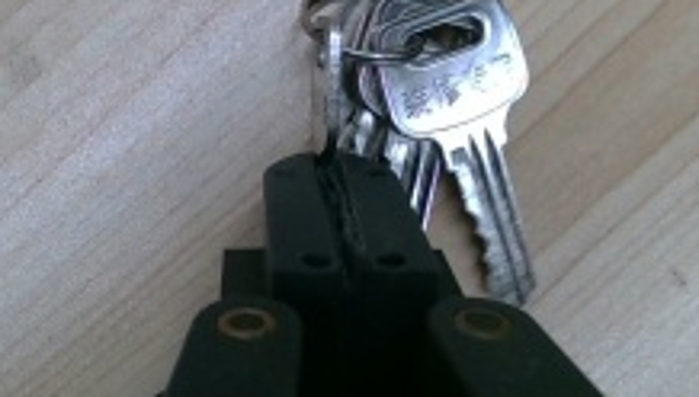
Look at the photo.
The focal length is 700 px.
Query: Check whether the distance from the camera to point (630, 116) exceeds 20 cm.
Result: nope
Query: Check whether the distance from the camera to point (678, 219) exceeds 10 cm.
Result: yep
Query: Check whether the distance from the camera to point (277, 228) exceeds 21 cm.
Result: nope
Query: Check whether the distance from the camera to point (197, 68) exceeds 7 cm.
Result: yep
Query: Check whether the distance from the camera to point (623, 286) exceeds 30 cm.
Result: nope
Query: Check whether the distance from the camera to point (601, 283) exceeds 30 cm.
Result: nope
